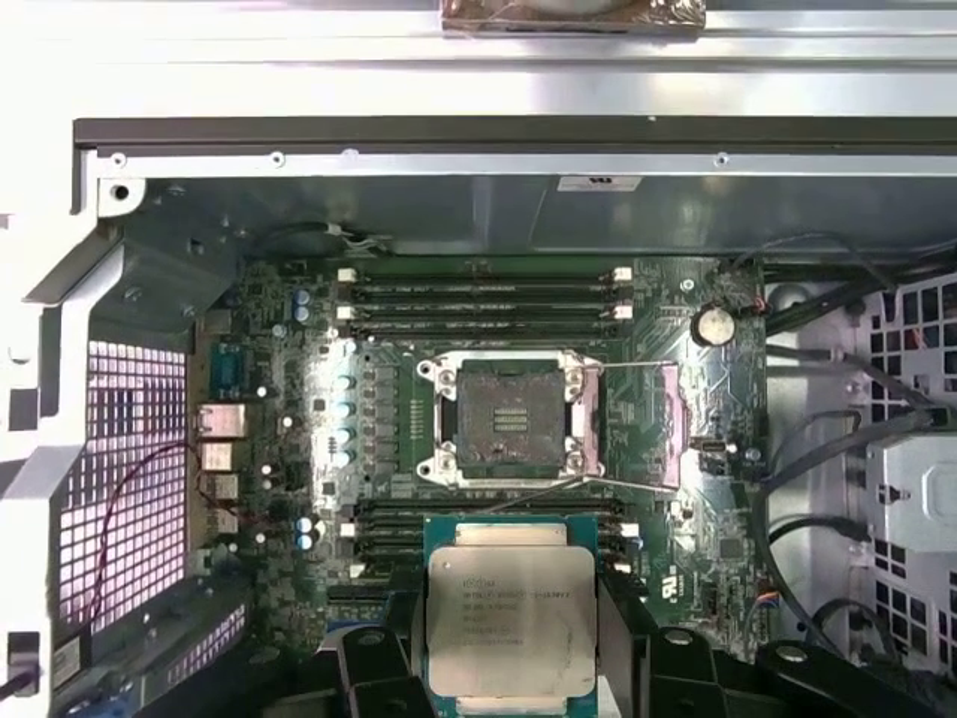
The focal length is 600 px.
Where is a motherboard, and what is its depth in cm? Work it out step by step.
Position in the image: (410, 389)
Endpoints: (204, 455), (765, 453)
Size in the image = √((765 − 204)² + (455 − 453)²) = 561 px
Actual size ≈ 30.1 cm
Depth = focal length × actual size / size in the image = 600 × 30.1 / 561 = 32.2 cm
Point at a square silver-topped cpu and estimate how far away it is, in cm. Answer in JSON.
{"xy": [510, 609], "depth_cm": 15.2}
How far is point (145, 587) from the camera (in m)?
0.256
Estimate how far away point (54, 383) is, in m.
0.196
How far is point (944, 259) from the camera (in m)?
0.297
